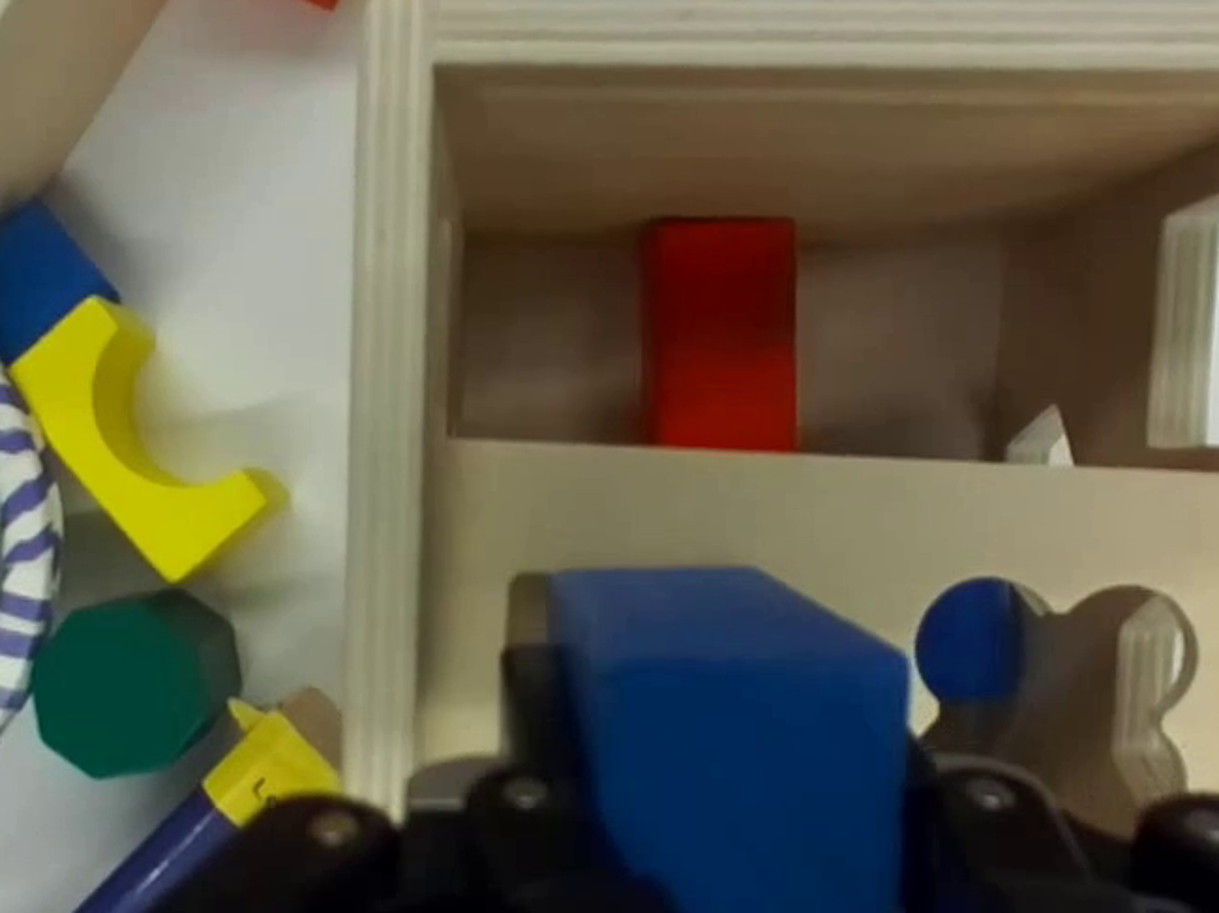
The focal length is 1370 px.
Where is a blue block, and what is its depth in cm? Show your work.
Pixel: (745, 717)
Edges: (578, 760), (906, 760)
Span in the image = 906 - 578 = 328 px
True span ~ 3.2 cm
Distance = focal length * true span / span in the image = 1370 * 3.2 / 328 = 13.4 cm
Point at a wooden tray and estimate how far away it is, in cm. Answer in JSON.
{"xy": [42, 79], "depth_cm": 28.6}
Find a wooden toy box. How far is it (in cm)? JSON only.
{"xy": [389, 379], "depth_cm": 18.0}
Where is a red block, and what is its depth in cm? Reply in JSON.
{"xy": [719, 330], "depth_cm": 27.1}
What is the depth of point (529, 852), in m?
0.118
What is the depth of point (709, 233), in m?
0.270
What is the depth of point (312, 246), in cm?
31.8
